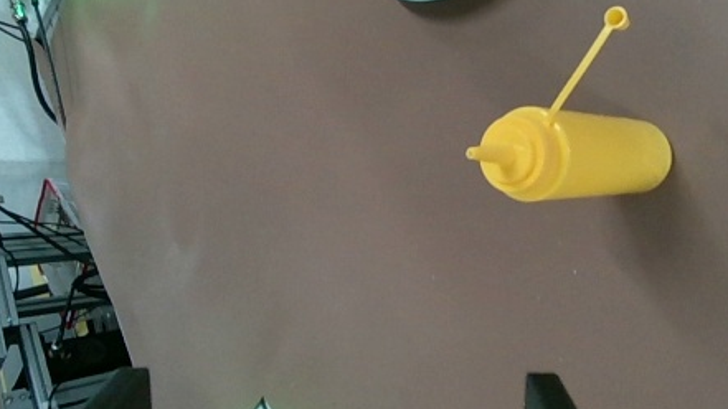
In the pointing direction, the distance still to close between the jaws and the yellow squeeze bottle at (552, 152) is 0.15 meters.
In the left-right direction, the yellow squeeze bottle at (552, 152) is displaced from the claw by 0.09 meters right.
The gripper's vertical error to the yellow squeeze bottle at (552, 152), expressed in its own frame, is 0.04 meters up.
